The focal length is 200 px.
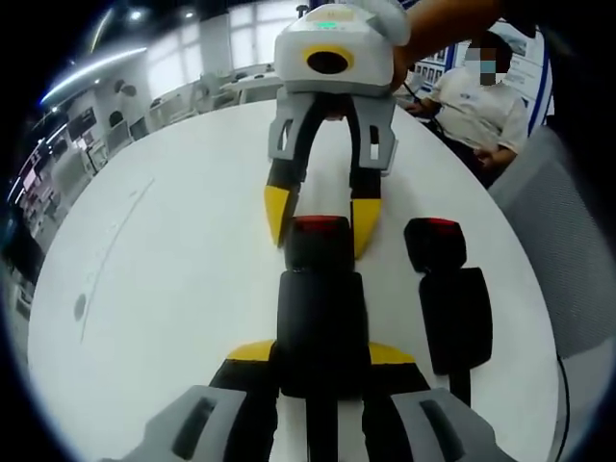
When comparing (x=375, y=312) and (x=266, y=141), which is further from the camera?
(x=266, y=141)

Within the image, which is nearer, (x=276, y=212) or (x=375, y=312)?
(x=375, y=312)

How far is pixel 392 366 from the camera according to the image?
0.079m

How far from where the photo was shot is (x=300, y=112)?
0.138m

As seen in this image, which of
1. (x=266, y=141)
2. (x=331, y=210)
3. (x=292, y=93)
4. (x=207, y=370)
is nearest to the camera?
(x=207, y=370)

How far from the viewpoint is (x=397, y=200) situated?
21.2 cm

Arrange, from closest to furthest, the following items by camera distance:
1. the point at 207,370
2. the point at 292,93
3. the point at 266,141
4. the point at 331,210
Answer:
1. the point at 207,370
2. the point at 292,93
3. the point at 331,210
4. the point at 266,141

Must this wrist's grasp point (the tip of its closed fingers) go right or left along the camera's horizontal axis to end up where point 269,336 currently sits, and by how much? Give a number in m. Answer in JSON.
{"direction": "left", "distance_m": 0.035}

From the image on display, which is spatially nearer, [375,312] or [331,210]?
[375,312]

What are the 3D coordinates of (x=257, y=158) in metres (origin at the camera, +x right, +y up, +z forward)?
(-0.085, 0.130, 0.264)

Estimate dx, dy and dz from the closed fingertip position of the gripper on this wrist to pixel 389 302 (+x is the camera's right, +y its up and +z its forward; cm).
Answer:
(5.0, 1.9, 2.6)

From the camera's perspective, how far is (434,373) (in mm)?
104

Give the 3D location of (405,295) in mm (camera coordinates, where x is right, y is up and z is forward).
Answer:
(68, -36, 145)

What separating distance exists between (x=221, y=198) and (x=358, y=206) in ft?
0.507

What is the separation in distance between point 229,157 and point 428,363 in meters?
0.346

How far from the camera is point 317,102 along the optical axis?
0.136m

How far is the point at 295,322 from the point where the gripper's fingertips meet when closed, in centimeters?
2.7

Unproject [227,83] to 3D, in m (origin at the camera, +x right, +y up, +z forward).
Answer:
(-0.837, 1.562, 1.312)

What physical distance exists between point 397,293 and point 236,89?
205.0 cm

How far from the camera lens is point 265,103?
505 millimetres

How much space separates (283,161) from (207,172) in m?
0.166

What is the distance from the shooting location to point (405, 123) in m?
0.401

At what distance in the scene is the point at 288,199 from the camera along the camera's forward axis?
0.157m

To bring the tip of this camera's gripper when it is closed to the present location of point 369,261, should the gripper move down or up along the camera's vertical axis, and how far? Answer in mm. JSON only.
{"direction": "up", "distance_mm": 49}

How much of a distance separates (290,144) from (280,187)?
0.117 feet

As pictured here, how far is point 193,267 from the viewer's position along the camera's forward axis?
15.6cm

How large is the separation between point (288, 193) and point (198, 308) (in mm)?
113
